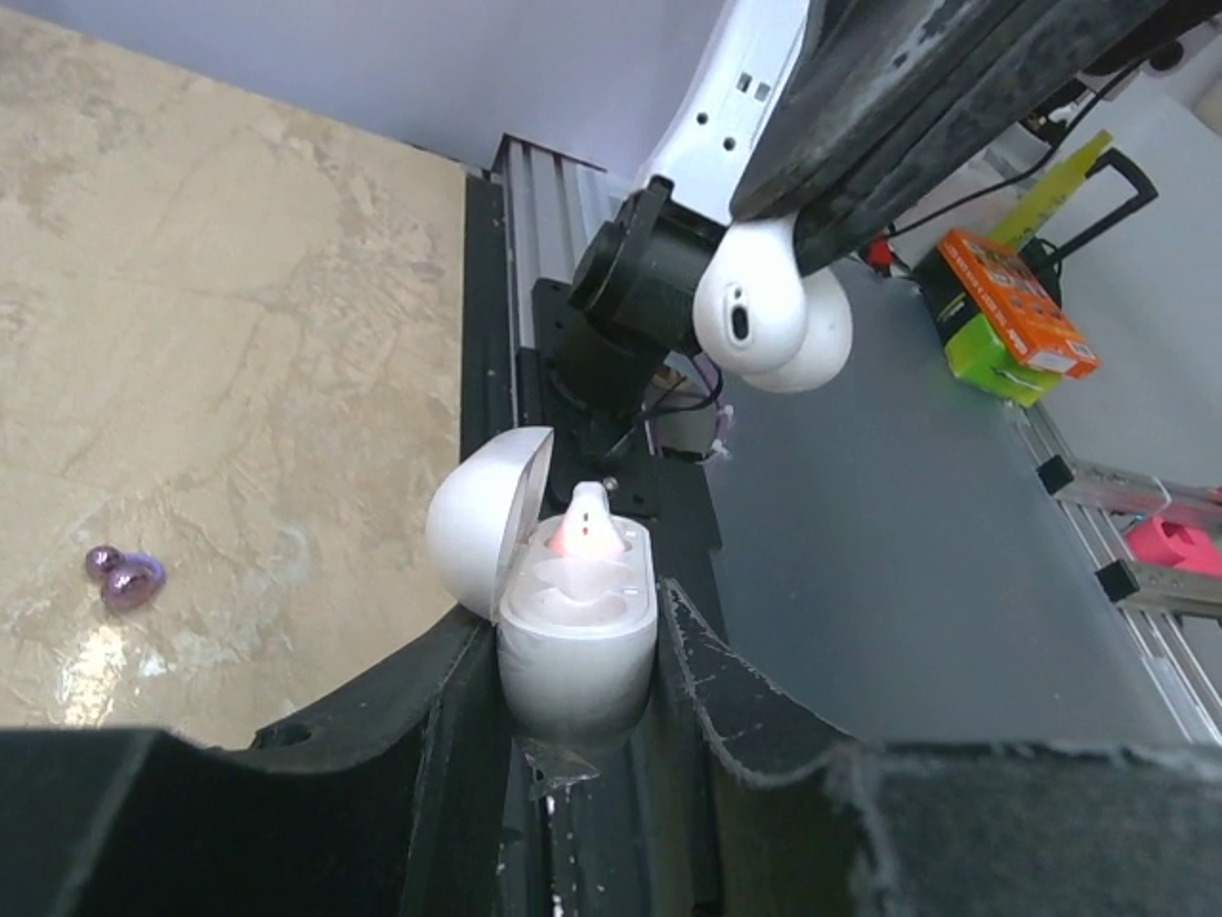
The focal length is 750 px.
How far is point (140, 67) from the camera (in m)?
0.510
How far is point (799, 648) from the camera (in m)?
0.441
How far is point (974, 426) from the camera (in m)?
0.704
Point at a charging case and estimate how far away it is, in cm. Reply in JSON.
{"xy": [575, 619], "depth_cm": 10.4}
